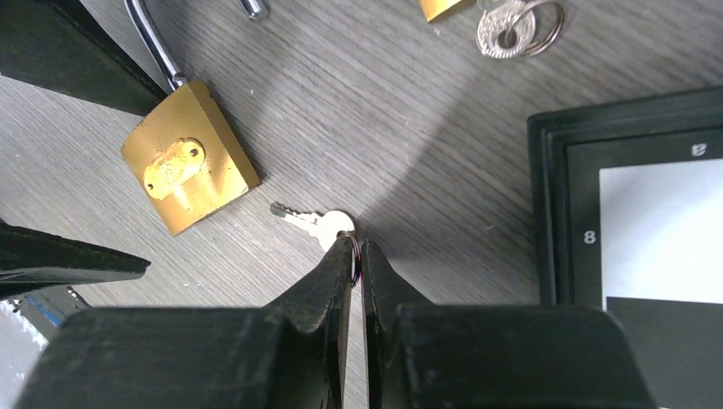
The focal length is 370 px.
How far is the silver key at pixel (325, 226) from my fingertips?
18 mm
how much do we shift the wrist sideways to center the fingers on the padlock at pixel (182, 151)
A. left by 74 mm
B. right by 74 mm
A
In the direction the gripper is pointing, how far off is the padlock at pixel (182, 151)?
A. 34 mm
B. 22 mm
A
